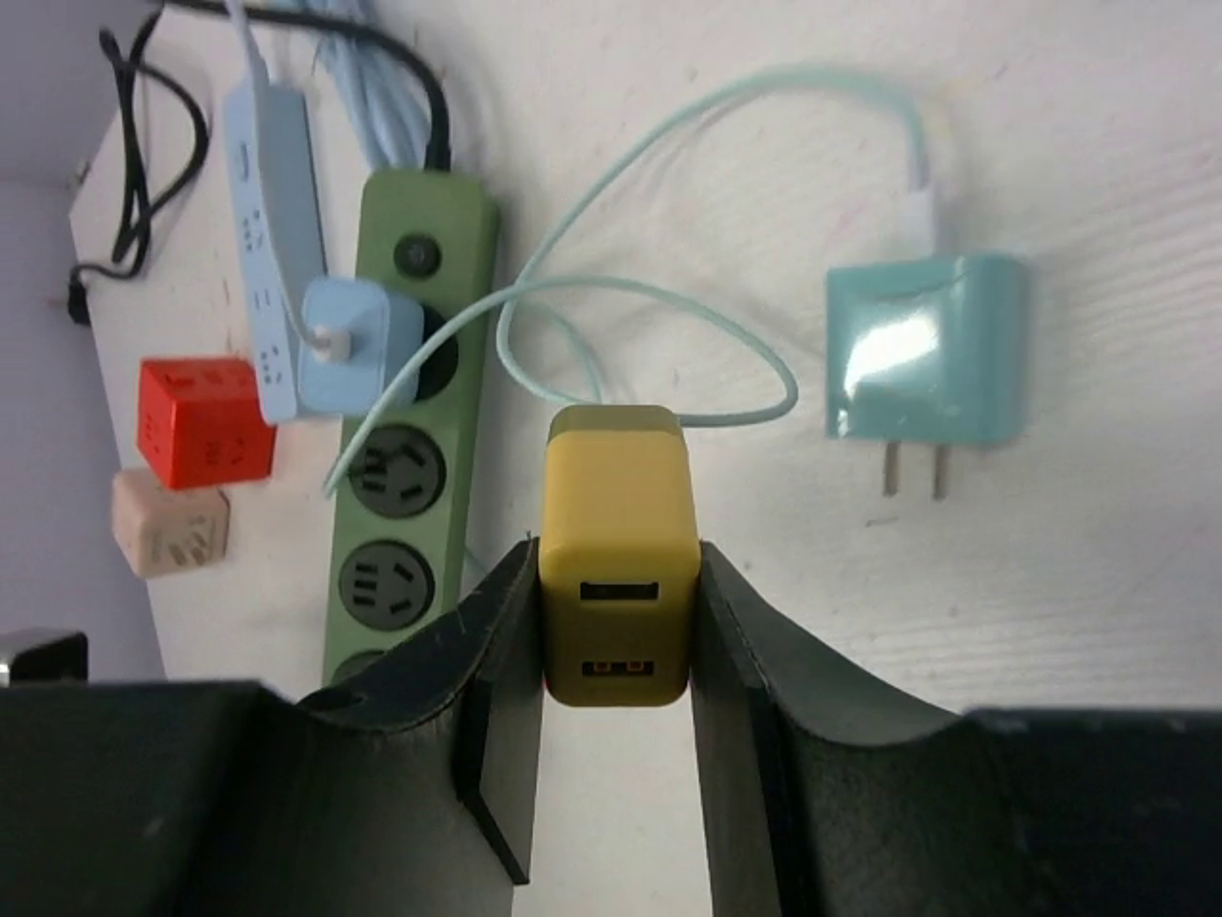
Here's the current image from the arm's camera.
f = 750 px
- If the yellow plug near <617, 543> were nudged slightly to the left in the image, would the gap between it and the blue charger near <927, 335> in the photo shrink?
- no
- Viewed upside down, would the yellow plug near <617, 543> look higher in the photo than the blue charger?
- yes
- If I poke the left side of the blue charger, as seen in the image, does it move closer to the light blue plug near <384, 323>?
- no
- Judging sizes from this photo as if everything were the same distance away, would you overestimate or underestimate the size of the light blue plug near <384, 323> relative to the yellow plug near <617, 543>?
- underestimate
- If I tell a helper to swap the yellow plug near <617, 543> with the light blue plug near <384, 323>, in which direction would they carry the yellow plug near <617, 543> across the image, right or left?
- left
